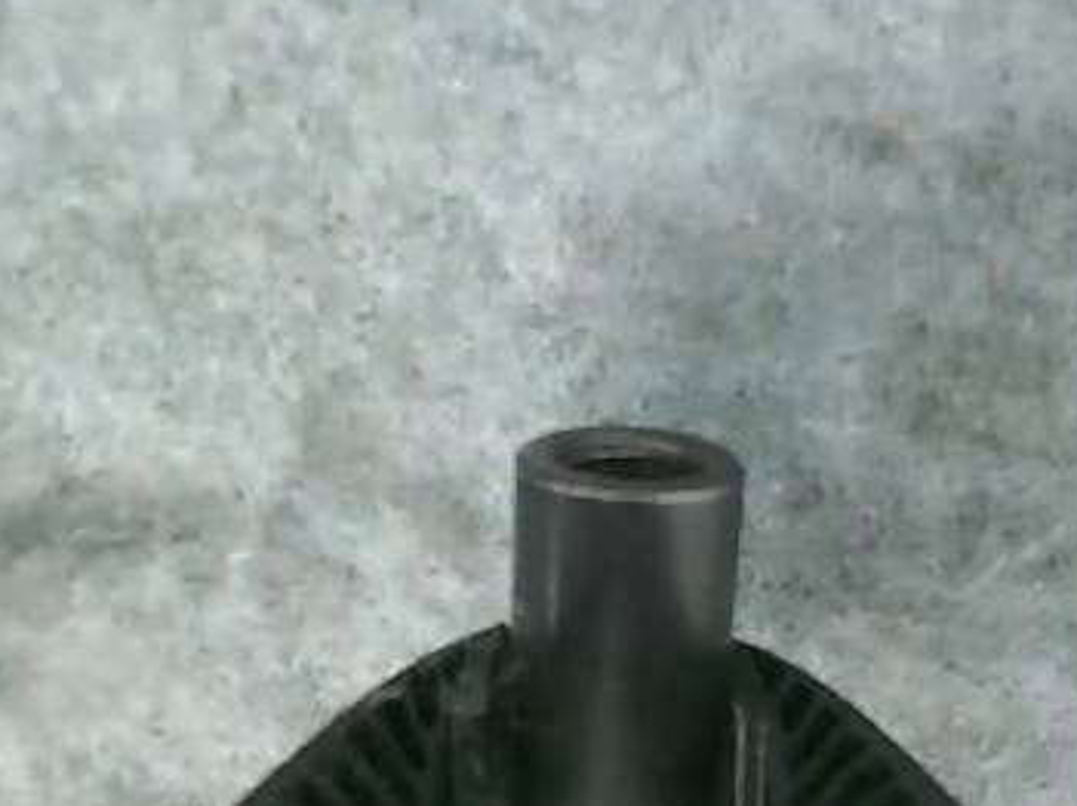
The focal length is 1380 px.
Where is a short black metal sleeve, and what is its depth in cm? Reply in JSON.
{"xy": [623, 564], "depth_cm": 10.9}
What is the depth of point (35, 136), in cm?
13.3
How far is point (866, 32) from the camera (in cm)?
12.8
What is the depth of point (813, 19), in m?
0.128
